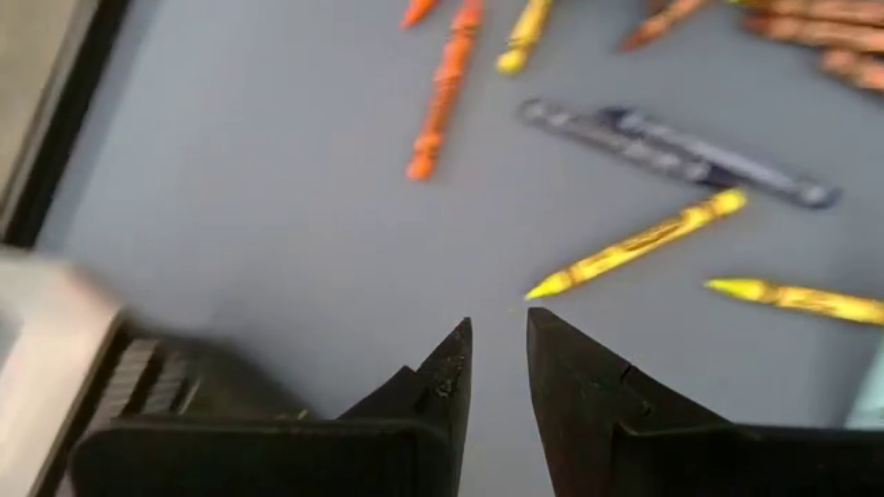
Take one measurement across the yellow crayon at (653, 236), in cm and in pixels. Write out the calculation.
Actual span ≈ 9.6 cm
Edge pixels: (525, 297), (744, 194)
Span in pixels = √((744 - 525)² + (297 - 194)²) = 242 px
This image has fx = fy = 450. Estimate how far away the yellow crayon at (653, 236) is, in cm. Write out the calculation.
Depth = focal length · actual span / span in pixels = 450 · 9.6 / 242 = 17.9 cm
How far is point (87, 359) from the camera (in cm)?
22.1
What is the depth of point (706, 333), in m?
0.179
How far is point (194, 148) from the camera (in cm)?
26.9
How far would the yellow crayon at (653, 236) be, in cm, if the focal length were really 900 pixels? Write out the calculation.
Depth = focal length · actual span / span in pixels = 900 · 9.6 / 242 = 35.7 cm
